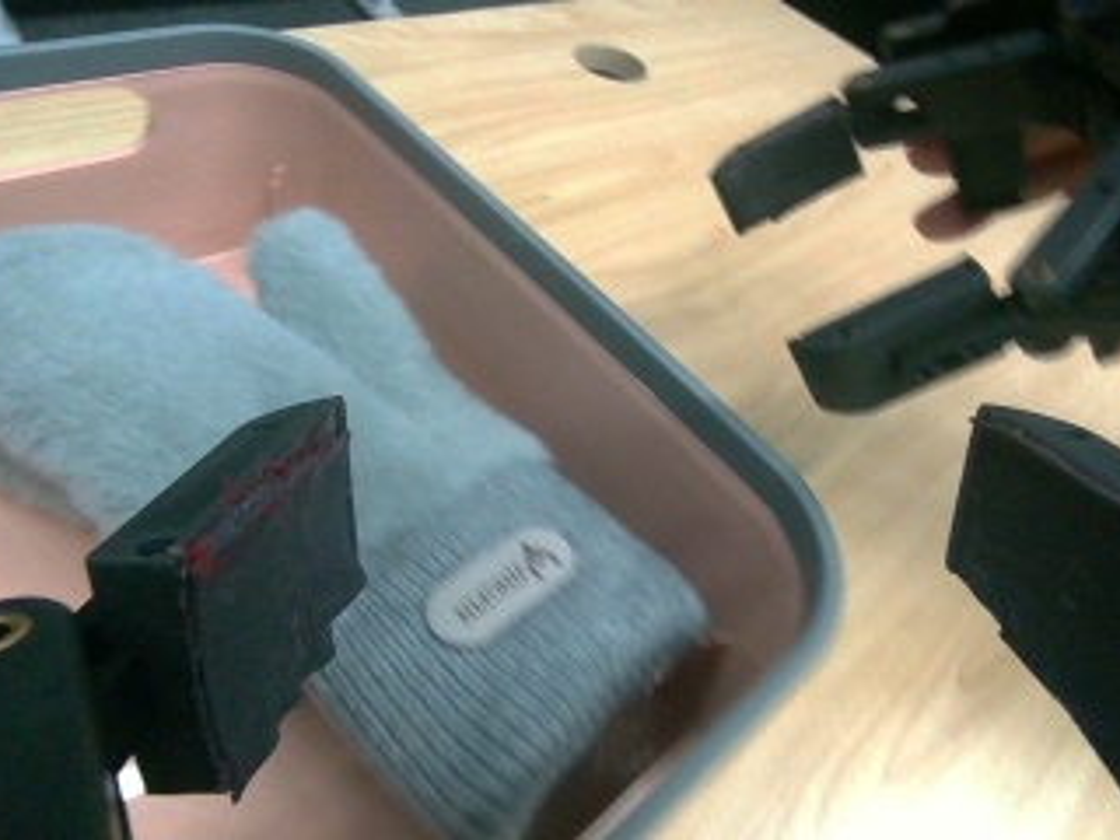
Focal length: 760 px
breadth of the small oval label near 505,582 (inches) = 0.7
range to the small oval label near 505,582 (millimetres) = 165
